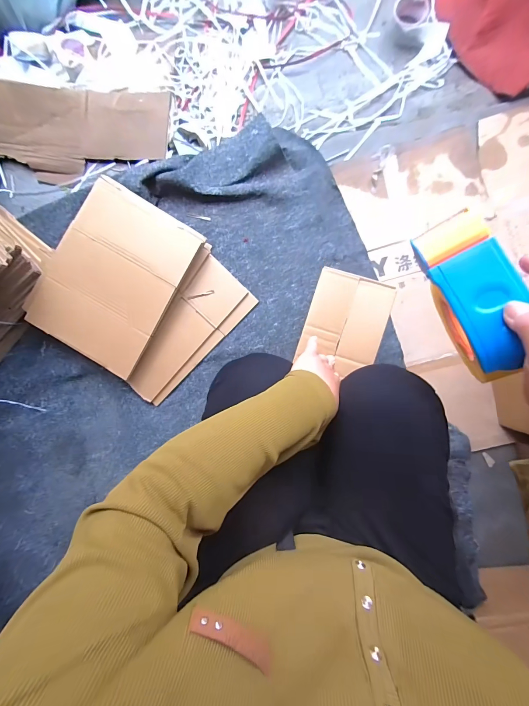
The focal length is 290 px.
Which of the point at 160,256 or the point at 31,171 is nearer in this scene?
the point at 160,256

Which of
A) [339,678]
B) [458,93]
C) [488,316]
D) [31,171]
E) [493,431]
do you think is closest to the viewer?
[339,678]

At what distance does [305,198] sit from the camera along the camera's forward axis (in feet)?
2.403

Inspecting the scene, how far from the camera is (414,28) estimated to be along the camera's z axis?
0.739m

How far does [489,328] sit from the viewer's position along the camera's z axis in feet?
0.885

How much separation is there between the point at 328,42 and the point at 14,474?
1.481 m

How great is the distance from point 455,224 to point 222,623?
2.812 ft

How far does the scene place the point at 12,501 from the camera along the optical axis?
2.621ft

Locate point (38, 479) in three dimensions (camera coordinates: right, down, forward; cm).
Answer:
(-62.9, 35.2, 80.9)

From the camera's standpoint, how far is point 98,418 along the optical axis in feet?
2.600

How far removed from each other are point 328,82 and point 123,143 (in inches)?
23.02

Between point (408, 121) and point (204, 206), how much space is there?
582 mm

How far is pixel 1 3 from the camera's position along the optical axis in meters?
0.725

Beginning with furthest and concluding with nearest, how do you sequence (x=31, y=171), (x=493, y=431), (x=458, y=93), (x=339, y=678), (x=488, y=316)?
(x=31, y=171) → (x=458, y=93) → (x=493, y=431) → (x=488, y=316) → (x=339, y=678)

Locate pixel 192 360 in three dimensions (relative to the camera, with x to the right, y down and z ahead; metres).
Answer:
(-0.191, 0.020, 0.766)

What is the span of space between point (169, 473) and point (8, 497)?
2.858 feet

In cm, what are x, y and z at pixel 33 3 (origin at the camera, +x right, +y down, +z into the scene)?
(-58.8, -88.8, 73.7)

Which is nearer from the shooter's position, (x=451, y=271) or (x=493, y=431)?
(x=451, y=271)

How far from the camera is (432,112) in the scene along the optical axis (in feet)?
2.492

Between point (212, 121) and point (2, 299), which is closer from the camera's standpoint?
point (2, 299)

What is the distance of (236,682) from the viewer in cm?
16.2

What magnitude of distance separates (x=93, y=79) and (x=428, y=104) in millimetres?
907

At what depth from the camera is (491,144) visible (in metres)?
0.717
